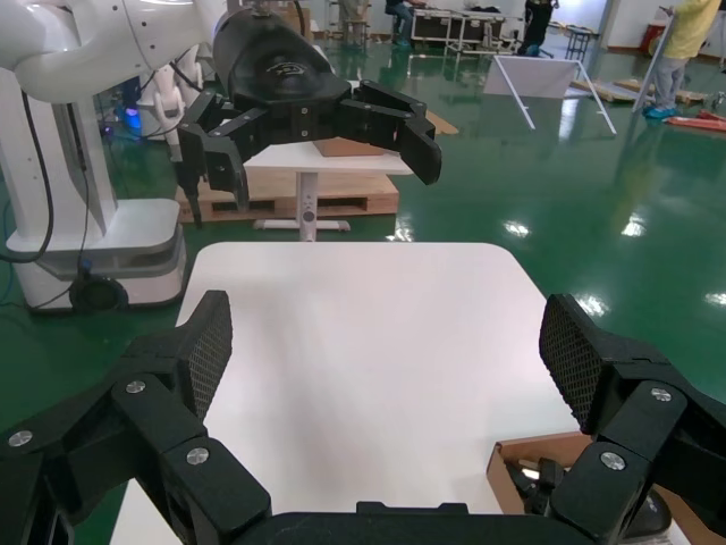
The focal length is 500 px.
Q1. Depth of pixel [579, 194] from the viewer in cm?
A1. roughly 289.4 cm

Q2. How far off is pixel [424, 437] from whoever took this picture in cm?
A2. roughly 54.2 cm

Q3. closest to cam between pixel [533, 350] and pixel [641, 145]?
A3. pixel [533, 350]

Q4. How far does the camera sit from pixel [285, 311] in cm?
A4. roughly 72.8 cm

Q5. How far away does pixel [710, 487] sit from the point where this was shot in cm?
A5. roughly 9.3 cm

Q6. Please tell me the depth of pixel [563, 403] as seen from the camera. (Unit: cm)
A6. roughly 57.5 cm

